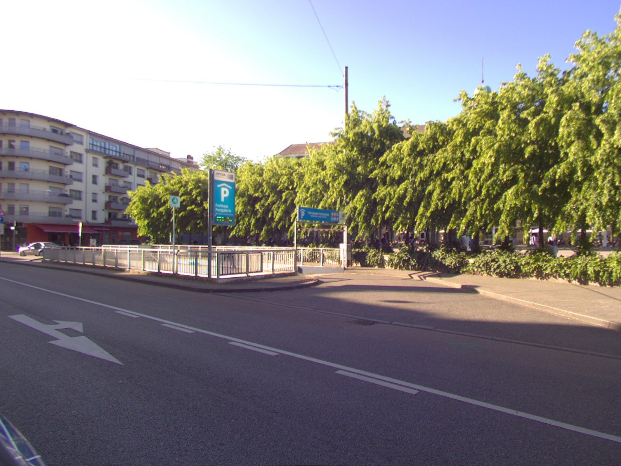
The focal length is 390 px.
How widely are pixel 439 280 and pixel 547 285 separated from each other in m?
3.29

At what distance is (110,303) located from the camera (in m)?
9.57

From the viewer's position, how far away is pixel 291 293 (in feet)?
38.2

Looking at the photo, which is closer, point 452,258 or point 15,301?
point 15,301

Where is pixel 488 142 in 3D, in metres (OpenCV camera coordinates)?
(6.10, -3.03, 13.31)

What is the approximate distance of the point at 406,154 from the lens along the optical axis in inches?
671

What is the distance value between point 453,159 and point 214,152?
135ft

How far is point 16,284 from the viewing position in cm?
1358

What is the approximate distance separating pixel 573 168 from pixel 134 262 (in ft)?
56.1

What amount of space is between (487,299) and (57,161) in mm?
60739

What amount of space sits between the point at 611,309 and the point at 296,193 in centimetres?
1989

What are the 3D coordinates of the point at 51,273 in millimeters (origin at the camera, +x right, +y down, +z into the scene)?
(-12648, 1941, 18833)

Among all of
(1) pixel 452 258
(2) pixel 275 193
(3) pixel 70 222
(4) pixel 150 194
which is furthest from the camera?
(3) pixel 70 222

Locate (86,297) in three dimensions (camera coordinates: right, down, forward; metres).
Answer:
(-6.17, 1.72, 10.65)

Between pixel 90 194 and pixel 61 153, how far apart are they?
730 cm

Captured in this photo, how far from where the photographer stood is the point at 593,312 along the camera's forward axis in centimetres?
795

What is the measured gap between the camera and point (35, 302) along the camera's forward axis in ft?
31.3

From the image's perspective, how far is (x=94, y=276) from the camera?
57.8 ft

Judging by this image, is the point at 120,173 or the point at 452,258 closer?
the point at 452,258

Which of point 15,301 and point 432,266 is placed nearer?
point 15,301

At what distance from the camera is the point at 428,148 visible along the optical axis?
16505 millimetres

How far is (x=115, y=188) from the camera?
6461 centimetres

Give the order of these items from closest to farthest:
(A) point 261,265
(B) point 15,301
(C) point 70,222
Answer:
1. (B) point 15,301
2. (A) point 261,265
3. (C) point 70,222
